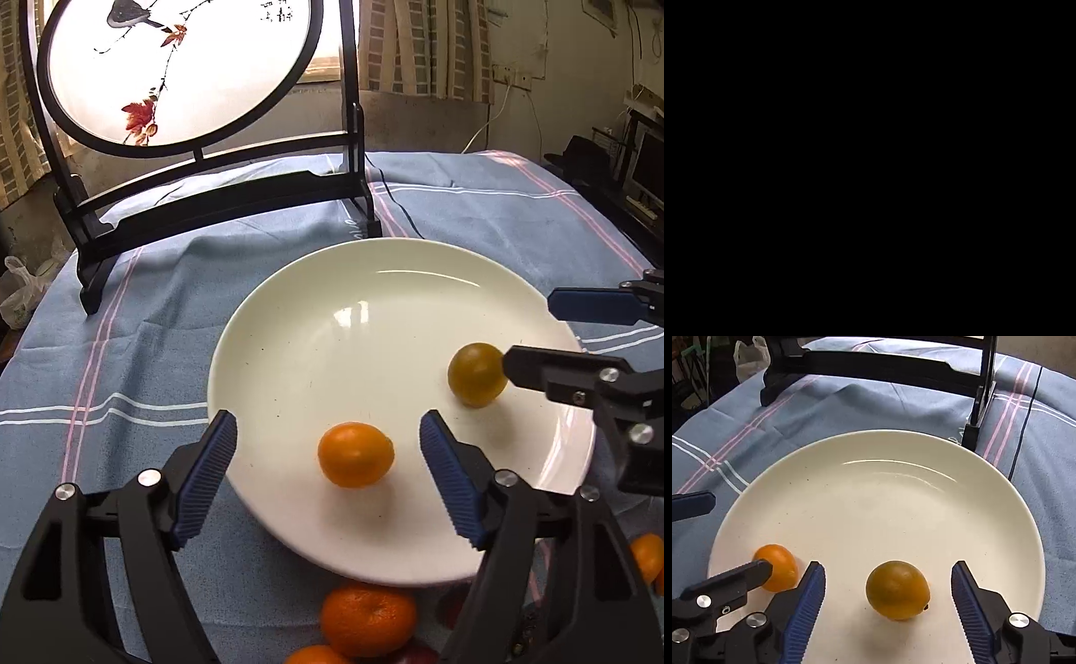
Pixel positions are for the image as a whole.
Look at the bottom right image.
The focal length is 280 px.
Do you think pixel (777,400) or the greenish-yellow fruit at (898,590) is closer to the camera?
The greenish-yellow fruit at (898,590)
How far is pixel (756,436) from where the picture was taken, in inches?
Around 13.8in
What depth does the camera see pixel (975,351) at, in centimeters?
Around 44.9cm
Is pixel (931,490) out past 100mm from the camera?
Yes
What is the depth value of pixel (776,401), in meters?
Around 0.424m
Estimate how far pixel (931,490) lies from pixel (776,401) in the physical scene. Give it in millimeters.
Around 323mm
